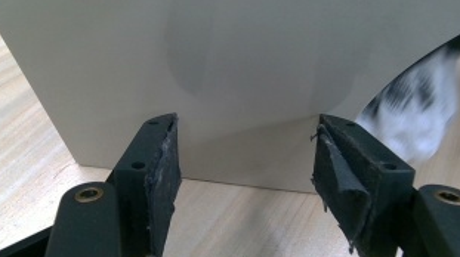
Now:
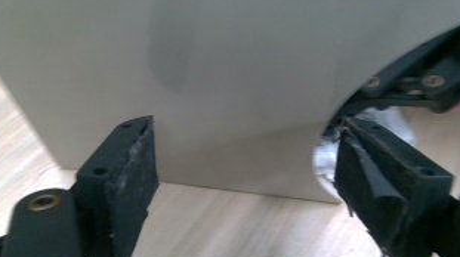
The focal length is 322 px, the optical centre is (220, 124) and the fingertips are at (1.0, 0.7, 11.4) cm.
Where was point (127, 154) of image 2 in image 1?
[160, 149]
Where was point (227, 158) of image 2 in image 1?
[238, 152]
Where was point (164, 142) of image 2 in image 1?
[185, 139]
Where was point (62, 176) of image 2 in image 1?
[82, 173]
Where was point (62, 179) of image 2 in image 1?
[82, 176]
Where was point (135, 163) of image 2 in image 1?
[167, 158]
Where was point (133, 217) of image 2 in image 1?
[164, 211]
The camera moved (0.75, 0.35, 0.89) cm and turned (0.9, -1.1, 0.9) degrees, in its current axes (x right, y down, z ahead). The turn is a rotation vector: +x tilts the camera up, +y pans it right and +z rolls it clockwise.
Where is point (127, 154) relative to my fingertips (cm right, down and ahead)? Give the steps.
Same point in image 1: (160, 149)
Lens distortion: small
Corrected for the turn = (160, 149) rotated by (-0.9, 1.1, -0.9) degrees = (167, 155)
Shift in x = 167 - 127 = 40 px
Pixels from centre = 167 - 220 = -53 px
Depth = (focal length * move right - pixels from centre * move ahead) / shift = (322 * 0.75 - (-53) * 0.89) / 40 = (241.5 - (-47.17)) / 40 = 288.67 / 40 = 7.2 cm
Right of the camera = (x - centre x) * depth / focal length = (127 - 220) * 7.2 / 322 = -2.1 cm
Down from the camera = (y - centre y) * depth / focal length = (154 - 124) * 7.2 / 322 = 0.7 cm
Offset = (right, down, depth) - fingertips = (-2.1, 0.7, 7.2) - (1.0, 0.7, 11.4) = (-3.1, 0.0, -4.2) cm
Between the fingers? maybe
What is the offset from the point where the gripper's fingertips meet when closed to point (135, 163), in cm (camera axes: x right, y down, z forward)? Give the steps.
Same point in image 1: (167, 158)
Lens distortion: small
Corrected for the turn = (167, 158) rotated by (-0.9, 1.1, -0.9) degrees = (174, 164)
Shift in x = 174 - 135 = 39 px
Pixels from centre = 174 - 220 = -46 px
Depth = (focal length * move right - pixels from centre * move ahead) / shift = (322 * 0.75 - (-46) * 0.89) / 39 = (241.5 - (-40.94)) / 39 = 282.44 / 39 = 7.2 cm
Right of the camera = (x - centre x) * depth / focal length = (135 - 220) * 7.2 / 322 = -1.9 cm
Down from the camera = (y - centre y) * depth / focal length = (163 - 124) * 7.2 / 322 = 0.9 cm
Offset = (right, down, depth) - fingertips = (-1.9, 0.9, 7.2) - (1.0, 0.7, 11.4) = (-2.9, 0.2, -4.2) cm
Between the fingers? maybe
